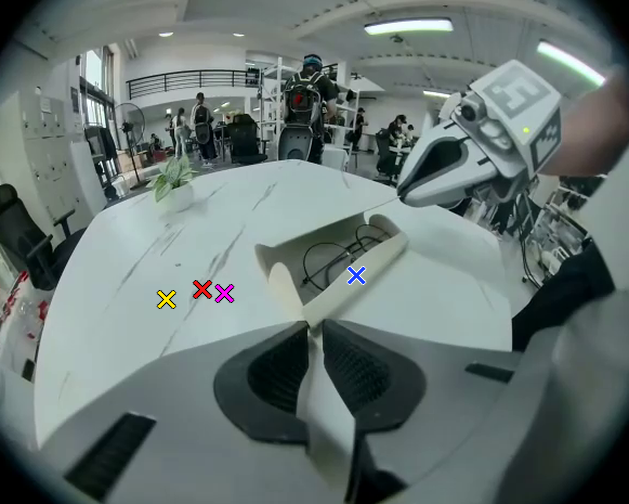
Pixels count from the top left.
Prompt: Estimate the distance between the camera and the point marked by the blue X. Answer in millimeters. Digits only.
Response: 145

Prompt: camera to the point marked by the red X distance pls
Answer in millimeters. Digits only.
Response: 131

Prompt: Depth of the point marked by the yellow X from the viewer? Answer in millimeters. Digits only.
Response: 117

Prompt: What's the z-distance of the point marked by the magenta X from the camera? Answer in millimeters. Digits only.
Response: 132

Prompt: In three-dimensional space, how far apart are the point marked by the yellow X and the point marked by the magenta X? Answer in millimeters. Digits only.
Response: 59

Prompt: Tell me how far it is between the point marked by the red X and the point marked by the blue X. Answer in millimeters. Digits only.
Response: 142

